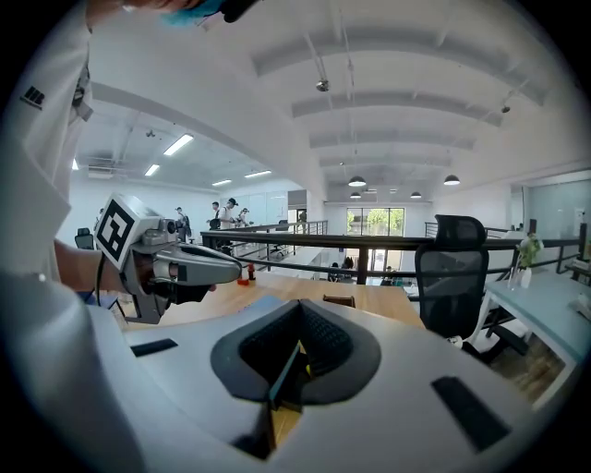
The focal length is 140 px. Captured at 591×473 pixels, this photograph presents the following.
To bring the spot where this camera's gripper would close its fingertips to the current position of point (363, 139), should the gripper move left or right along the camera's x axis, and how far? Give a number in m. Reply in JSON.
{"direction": "right", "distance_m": 1.938}

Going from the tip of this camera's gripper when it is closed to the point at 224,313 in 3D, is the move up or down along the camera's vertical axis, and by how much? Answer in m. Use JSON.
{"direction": "down", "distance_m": 0.282}

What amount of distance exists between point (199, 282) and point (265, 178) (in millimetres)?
6072

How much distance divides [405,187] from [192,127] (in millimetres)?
7391

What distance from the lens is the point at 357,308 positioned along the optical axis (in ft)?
1.716

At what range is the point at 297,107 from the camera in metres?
2.635

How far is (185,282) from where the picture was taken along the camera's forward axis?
5.09 inches

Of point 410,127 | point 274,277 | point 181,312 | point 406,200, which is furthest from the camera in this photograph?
point 406,200

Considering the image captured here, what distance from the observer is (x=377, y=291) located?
63.7cm

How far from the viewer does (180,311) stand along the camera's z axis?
0.428m

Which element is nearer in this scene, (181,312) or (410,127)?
(181,312)

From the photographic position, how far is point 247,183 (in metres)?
5.844

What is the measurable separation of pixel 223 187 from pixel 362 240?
23.421 ft

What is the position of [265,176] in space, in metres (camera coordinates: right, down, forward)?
(-1.464, -2.311, 5.555)

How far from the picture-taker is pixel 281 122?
8.258ft

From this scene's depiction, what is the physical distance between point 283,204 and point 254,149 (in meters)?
3.705

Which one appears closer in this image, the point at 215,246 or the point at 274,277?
the point at 274,277

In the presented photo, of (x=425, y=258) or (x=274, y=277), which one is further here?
(x=274, y=277)

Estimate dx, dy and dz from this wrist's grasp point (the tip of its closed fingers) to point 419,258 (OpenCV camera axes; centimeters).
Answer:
(56.1, 7.1, 41.4)

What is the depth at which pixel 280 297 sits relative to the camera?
0.637 m

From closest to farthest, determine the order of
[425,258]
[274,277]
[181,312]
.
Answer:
1. [181,312]
2. [425,258]
3. [274,277]

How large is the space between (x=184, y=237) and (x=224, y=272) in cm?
380.5

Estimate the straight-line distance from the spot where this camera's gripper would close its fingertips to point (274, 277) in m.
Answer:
0.810

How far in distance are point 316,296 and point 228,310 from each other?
406 millimetres

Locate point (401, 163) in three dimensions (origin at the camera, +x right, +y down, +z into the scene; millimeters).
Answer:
(3738, -2532, 4156)

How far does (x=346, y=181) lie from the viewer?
20.704ft

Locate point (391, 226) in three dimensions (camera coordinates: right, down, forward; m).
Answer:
(4.428, -0.225, 5.981)
